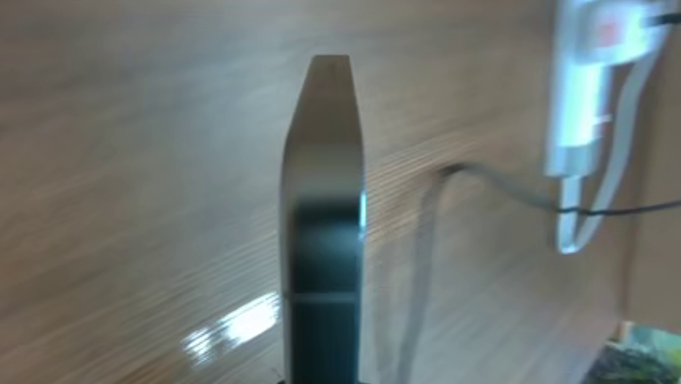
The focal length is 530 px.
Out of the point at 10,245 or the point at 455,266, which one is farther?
the point at 455,266

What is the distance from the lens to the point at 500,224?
425 mm

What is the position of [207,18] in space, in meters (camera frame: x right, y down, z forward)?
(-0.049, -0.063, 0.195)

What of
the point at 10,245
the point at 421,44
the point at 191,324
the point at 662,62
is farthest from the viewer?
the point at 662,62

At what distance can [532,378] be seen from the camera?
0.57 m

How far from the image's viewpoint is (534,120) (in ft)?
1.46

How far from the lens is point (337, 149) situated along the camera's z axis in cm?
5.8

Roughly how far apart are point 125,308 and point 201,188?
0.05 meters

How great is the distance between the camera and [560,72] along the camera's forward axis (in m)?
0.45

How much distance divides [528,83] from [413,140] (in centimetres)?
16.3

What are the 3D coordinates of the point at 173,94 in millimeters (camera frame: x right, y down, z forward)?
(-60, -35, 189)

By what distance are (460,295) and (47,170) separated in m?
0.30

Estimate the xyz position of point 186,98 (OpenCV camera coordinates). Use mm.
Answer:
(-56, -34, 193)

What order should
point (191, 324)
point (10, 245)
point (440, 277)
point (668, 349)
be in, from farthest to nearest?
point (668, 349)
point (440, 277)
point (191, 324)
point (10, 245)

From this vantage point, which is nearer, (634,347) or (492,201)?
(492,201)

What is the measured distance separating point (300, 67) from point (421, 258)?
159 millimetres

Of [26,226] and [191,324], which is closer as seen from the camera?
[26,226]

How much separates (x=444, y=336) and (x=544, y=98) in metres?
0.22

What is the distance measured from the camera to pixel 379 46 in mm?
273

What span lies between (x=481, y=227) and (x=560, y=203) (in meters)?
0.18

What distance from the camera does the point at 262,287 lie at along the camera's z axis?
0.23 metres

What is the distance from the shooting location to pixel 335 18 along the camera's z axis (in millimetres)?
246

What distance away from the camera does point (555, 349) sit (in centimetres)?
61.3
